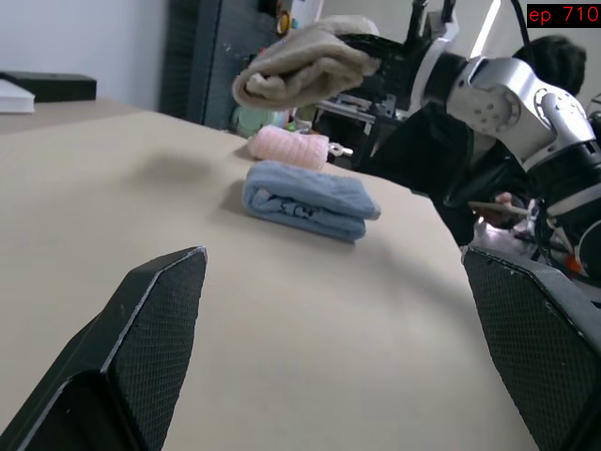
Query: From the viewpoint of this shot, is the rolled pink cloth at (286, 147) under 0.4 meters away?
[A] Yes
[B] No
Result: [B] No
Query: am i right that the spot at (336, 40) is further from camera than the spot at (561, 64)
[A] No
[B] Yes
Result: [A] No
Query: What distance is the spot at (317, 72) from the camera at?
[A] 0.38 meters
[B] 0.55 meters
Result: [A] 0.38 meters
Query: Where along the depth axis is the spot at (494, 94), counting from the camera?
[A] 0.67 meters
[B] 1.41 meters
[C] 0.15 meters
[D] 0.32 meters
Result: [D] 0.32 meters
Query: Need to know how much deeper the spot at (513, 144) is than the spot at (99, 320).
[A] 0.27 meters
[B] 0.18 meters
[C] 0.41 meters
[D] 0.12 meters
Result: [A] 0.27 meters
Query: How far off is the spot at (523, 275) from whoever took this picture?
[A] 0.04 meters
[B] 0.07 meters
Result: [B] 0.07 meters
